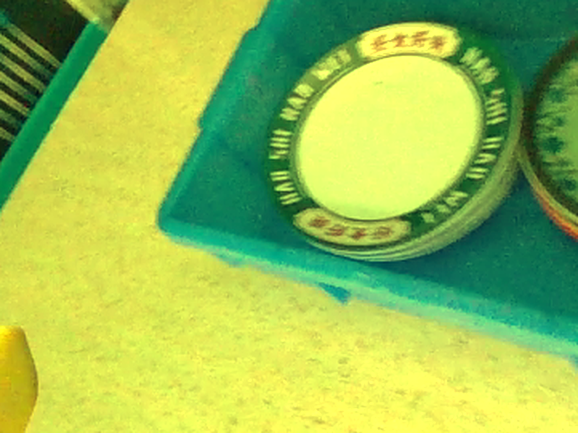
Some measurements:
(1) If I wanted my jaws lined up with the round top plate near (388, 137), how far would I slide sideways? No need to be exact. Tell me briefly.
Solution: Roughly 36mm to the right.
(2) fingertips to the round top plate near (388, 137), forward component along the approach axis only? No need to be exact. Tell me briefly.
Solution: About 328mm.
